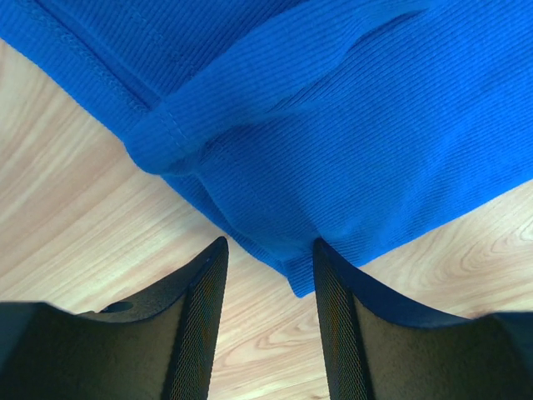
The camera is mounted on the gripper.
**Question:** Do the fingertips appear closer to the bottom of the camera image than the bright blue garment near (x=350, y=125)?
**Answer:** yes

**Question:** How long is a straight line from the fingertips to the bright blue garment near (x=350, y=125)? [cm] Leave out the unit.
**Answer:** 6.5

